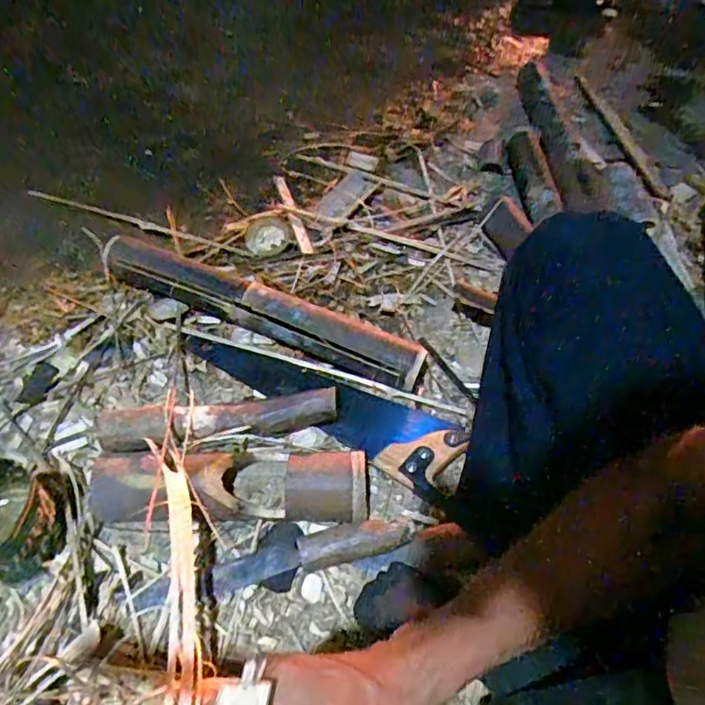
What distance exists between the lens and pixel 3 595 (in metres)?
0.57

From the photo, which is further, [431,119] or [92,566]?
[431,119]

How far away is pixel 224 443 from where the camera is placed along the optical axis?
66.9 cm

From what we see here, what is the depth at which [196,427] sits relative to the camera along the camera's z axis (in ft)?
2.15

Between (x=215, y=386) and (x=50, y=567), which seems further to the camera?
(x=215, y=386)

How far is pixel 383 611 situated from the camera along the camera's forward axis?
59.6 cm

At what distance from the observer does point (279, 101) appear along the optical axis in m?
1.00

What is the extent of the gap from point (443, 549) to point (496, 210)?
23.90 inches

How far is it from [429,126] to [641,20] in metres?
0.40

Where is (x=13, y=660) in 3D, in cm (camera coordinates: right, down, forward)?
(-32.0, 29.1, 52.1)

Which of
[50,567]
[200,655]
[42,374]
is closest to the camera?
[200,655]

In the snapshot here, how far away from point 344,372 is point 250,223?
0.32 m

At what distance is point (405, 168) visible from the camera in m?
1.03

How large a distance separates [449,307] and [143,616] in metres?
0.59

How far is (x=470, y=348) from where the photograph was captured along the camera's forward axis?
0.83 m

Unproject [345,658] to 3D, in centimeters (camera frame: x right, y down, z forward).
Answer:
(-0.4, 17.0, 30.6)

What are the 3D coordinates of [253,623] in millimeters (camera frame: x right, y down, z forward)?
(-105, 286, 583)

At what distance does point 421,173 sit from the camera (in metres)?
1.04

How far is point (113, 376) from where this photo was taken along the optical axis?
2.387 ft

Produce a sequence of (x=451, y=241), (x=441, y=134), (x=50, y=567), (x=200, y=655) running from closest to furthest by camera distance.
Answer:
(x=200, y=655), (x=50, y=567), (x=451, y=241), (x=441, y=134)

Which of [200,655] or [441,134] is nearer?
[200,655]

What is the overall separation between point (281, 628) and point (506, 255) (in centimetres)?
67.8

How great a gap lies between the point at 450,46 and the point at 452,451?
33.99 inches
